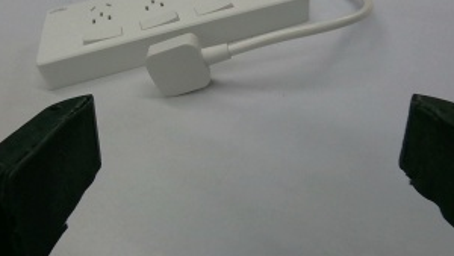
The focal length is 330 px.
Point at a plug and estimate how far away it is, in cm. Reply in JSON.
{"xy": [177, 61], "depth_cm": 20.7}
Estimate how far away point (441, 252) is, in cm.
13.5
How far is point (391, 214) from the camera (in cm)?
14.9
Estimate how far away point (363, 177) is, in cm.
16.4
